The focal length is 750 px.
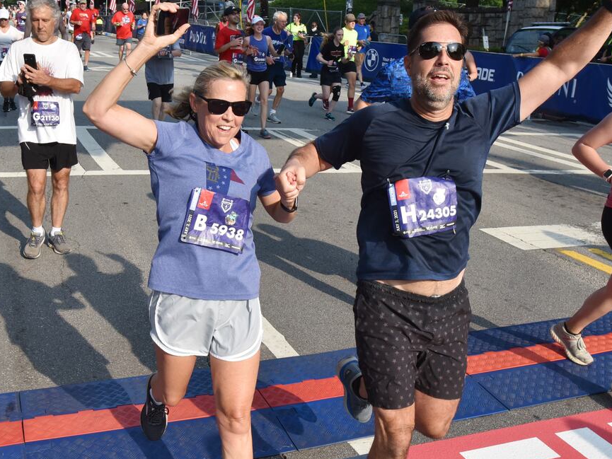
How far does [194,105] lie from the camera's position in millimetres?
2941

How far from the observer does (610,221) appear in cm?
416

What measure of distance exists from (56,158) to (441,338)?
4.35 m

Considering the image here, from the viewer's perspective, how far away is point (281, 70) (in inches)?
527

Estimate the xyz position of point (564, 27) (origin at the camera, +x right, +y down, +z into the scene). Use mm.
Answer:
(6355, -4937, 18468)

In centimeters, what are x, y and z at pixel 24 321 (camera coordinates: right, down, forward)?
(-193, 63, 514)

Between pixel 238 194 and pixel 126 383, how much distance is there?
1.91m

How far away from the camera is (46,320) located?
17.0 ft

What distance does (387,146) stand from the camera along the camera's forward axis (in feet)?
9.15

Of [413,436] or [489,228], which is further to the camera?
[489,228]

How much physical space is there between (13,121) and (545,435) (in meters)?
11.0

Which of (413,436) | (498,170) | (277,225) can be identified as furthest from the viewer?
(498,170)

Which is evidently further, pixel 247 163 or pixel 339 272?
pixel 339 272

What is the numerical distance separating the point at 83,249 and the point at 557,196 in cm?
596

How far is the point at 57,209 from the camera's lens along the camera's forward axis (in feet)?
20.7

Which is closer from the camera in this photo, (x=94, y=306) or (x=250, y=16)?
(x=94, y=306)

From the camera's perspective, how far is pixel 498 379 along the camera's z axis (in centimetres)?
455

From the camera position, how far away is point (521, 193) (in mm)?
9630

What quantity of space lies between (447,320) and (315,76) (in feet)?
75.2

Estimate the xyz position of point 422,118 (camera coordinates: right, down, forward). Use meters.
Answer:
(0.43, -0.41, 2.80)

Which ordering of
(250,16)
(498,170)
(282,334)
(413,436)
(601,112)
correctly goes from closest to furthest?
(413,436) → (282,334) → (498,170) → (601,112) → (250,16)

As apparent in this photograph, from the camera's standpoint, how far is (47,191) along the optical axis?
836cm

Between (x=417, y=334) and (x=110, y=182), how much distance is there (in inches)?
274
